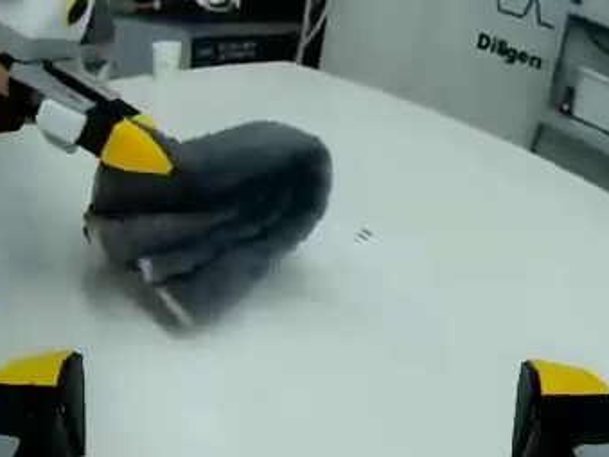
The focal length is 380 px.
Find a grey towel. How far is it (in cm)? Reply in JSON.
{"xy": [202, 231], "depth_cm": 25.3}
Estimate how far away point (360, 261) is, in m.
0.34
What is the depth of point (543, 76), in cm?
189.9
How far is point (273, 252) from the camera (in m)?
0.28
